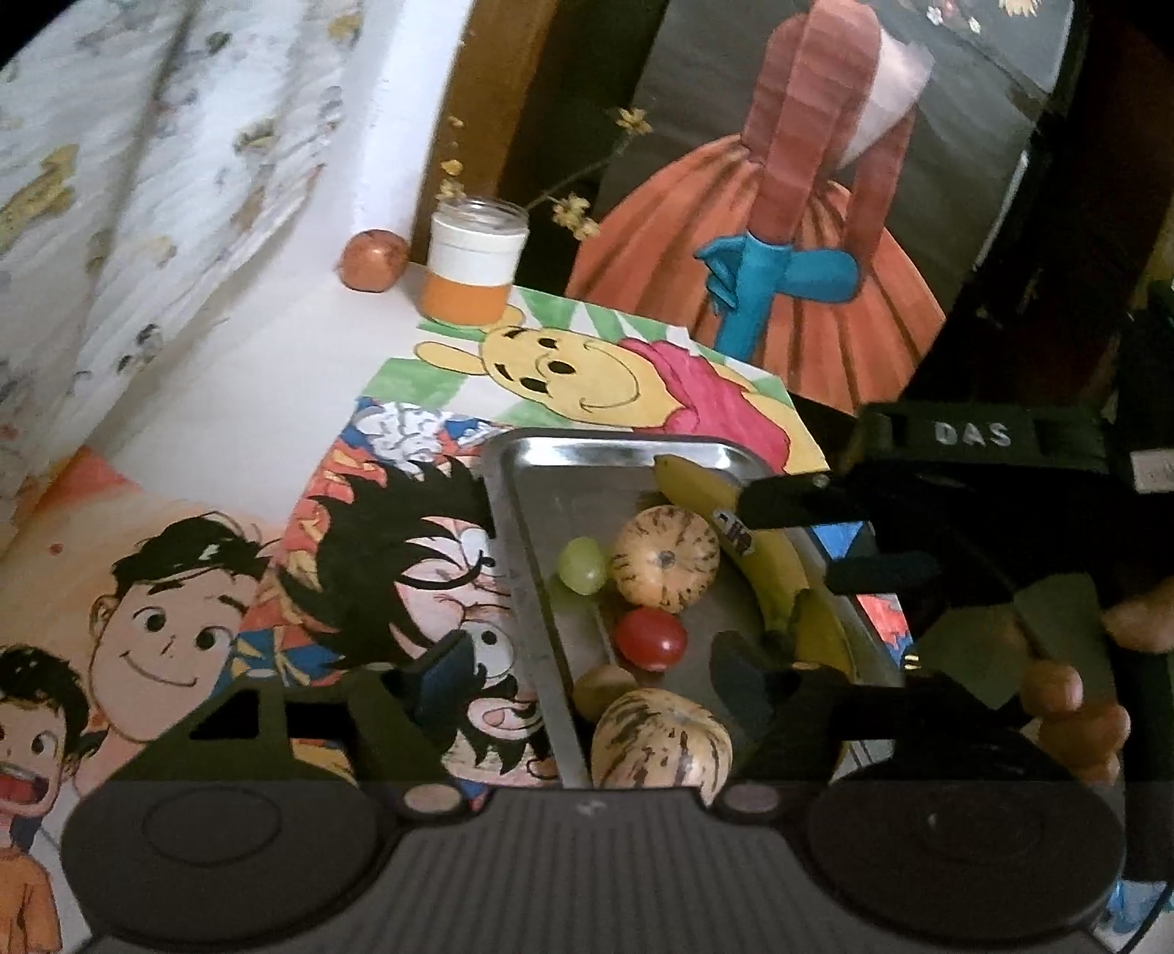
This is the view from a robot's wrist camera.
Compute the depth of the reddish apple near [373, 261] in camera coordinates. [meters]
0.433m
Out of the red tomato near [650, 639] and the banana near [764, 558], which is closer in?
the red tomato
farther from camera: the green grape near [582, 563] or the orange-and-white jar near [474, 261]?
the orange-and-white jar
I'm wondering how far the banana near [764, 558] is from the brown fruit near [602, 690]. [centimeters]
13.3cm
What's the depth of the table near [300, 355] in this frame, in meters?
0.350m
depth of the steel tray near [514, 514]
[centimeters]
28.2cm
